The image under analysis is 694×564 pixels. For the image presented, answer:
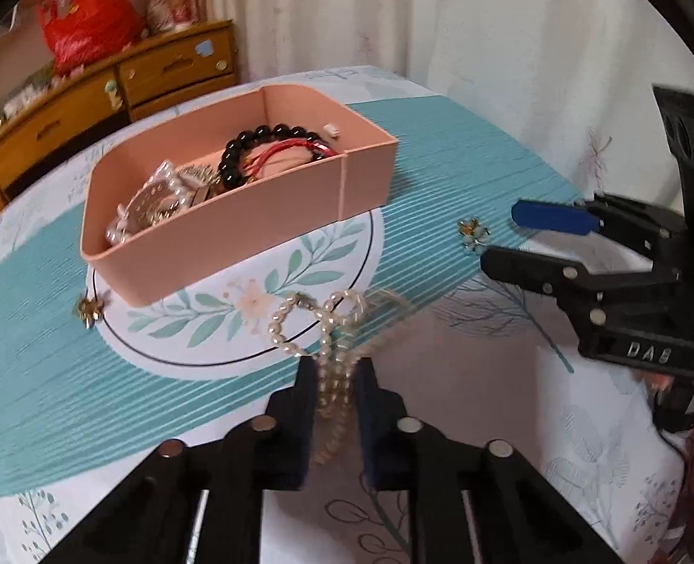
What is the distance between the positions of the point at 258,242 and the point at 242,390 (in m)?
0.08

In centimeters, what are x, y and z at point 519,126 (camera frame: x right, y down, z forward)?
(21.0, -18.9, 28.3)

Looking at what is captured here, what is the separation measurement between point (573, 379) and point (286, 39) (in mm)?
689

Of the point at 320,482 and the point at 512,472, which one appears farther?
the point at 320,482

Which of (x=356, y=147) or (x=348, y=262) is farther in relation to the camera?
(x=356, y=147)

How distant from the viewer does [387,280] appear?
0.16 m

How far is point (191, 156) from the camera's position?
0.21 meters

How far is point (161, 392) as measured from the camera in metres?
0.11

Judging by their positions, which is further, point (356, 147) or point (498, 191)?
point (498, 191)

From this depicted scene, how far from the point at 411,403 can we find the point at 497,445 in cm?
6.1

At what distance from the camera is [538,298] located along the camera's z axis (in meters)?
0.16

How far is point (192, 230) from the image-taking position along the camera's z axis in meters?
0.12

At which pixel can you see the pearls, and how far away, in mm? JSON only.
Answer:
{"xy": [332, 347], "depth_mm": 135}

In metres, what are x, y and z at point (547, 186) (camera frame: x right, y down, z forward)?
(0.201, -0.097, 0.240)

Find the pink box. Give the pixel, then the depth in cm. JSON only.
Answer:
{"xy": [235, 235], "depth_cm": 14.2}

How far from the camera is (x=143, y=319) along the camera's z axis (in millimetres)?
133

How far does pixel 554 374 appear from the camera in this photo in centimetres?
13.3

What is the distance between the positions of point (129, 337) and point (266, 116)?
0.20 m

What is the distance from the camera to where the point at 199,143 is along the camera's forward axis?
0.20 meters
